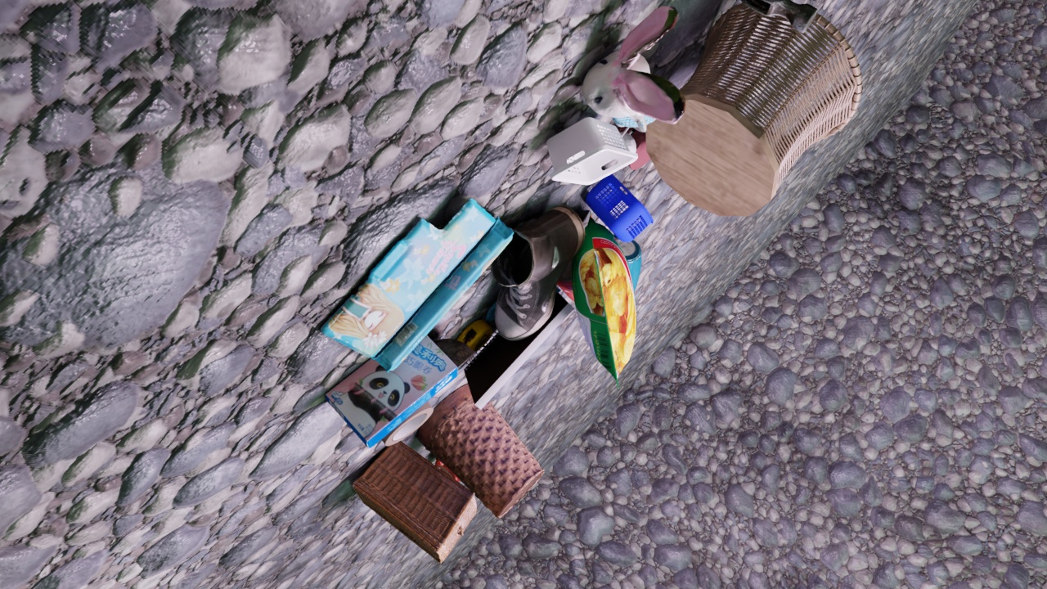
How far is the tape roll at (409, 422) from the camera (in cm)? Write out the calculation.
Endpoints: (385, 446), (433, 405)
True span ≈ 10.0 cm
Span in the image = √((433 - 385)² + (446 - 405)²) = 63 px
Focal length ≈ 750 px
Distance = focal length × true span / span in the image = 750 × 10.0 / 63 = 119.0 cm
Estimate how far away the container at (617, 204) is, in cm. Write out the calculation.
Endpoints: (594, 184), (640, 233)
True span ≈ 10.3 cm
Span in the image = √((640 - 594)² + (233 - 184)²) = 67 px
Distance = focal length × true span / span in the image = 750 × 10.3 / 67 = 115.3 cm
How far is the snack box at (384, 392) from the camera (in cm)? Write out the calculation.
Endpoints: (346, 422), (437, 346)
True span ≈ 15.6 cm
Span in the image = √((437 - 346)² + (422 - 346)²) = 119 px
Distance = focal length × true span / span in the image = 750 × 15.6 / 119 = 98.3 cm
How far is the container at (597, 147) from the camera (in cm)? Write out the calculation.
Endpoints: (548, 153), (637, 153)
True span ≈ 11.1 cm
Span in the image = 637 - 548 = 89 px
Distance = focal length × true span / span in the image = 750 × 11.1 / 89 = 93.5 cm
